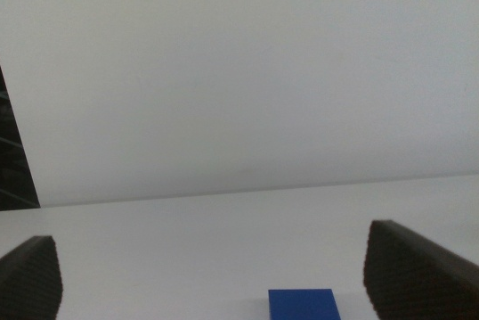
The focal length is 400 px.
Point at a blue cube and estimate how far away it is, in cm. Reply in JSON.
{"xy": [303, 305], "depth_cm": 32.0}
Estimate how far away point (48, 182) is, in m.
0.652
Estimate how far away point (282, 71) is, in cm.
58.6
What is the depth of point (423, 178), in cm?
65.2
